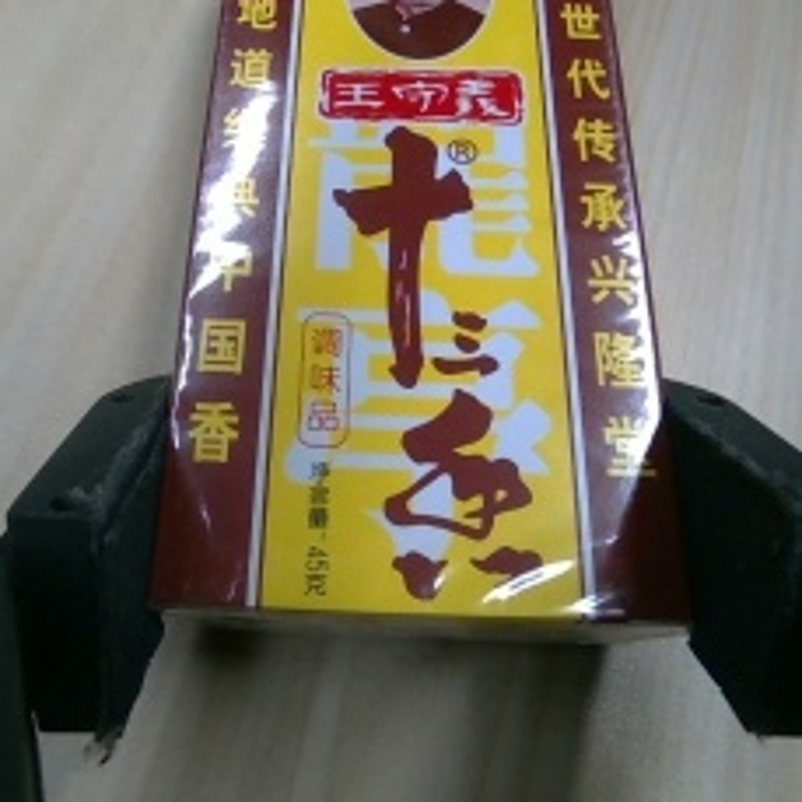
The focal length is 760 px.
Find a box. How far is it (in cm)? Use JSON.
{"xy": [418, 464], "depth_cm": 7.4}
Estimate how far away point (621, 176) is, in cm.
8.7
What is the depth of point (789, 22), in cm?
15.4
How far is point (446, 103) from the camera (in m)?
0.090
